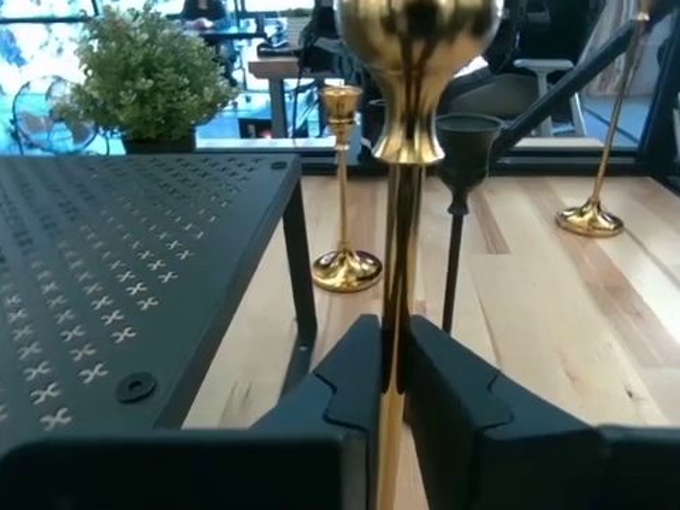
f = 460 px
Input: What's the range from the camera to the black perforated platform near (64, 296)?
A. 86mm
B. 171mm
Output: B
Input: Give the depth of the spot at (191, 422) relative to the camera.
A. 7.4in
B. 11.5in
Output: B
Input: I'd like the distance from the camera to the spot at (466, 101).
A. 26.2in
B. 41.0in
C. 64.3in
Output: C
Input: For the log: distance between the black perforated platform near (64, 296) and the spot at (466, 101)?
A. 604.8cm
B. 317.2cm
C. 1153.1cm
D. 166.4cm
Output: D
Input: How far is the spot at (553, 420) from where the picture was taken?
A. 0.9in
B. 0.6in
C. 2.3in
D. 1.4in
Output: C
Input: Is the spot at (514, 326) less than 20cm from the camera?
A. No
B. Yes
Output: A
